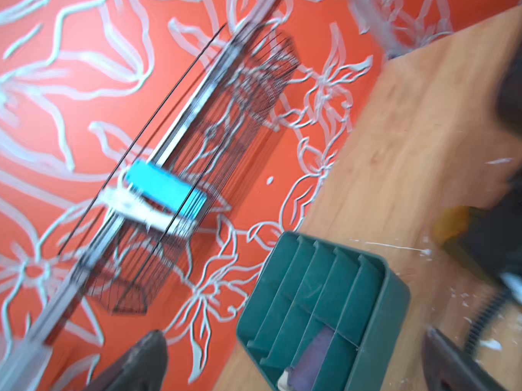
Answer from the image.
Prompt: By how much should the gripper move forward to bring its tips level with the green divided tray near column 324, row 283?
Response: 27.6cm

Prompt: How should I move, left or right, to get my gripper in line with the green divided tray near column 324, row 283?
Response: right

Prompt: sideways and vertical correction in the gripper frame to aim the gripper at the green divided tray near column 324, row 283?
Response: right by 6.4cm and down by 24.2cm

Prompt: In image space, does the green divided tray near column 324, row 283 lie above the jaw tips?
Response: yes

